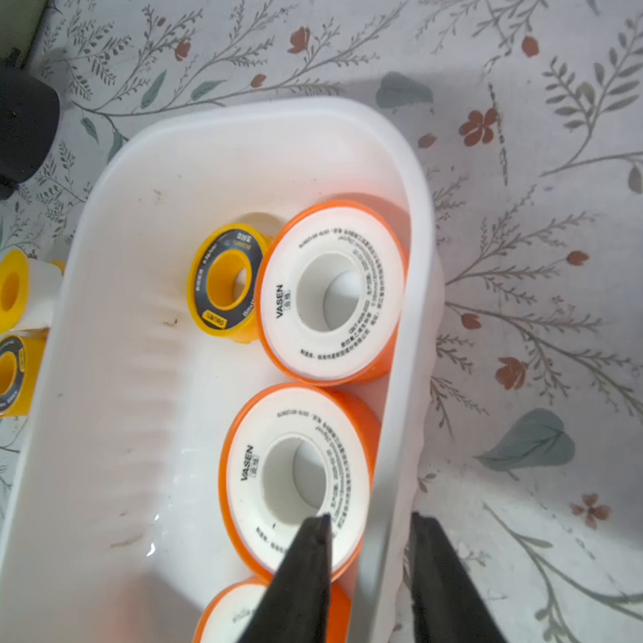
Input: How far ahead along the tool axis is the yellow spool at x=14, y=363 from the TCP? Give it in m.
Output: 0.163 meters.
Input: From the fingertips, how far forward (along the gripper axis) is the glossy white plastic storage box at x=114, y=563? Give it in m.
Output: 0.055 meters.
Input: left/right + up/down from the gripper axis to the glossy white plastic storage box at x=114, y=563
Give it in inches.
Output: Left: 5.1 inches; down: 3.8 inches.
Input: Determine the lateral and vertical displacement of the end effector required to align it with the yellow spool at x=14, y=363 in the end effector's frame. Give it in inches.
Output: Left: 10.0 inches; down: 2.1 inches.
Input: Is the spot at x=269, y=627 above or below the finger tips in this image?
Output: Below.
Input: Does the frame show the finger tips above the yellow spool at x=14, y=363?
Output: No.
